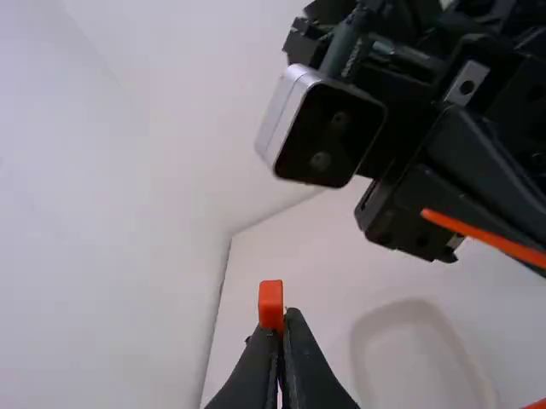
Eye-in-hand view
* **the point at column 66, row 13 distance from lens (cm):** 76.0
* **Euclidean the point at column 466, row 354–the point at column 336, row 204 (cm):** 51.5
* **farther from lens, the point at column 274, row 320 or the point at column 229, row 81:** point at column 229, row 81
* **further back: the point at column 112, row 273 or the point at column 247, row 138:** point at column 247, row 138
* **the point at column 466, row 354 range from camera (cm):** 39.7
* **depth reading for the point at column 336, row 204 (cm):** 87.0
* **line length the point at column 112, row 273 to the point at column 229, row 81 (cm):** 53.5
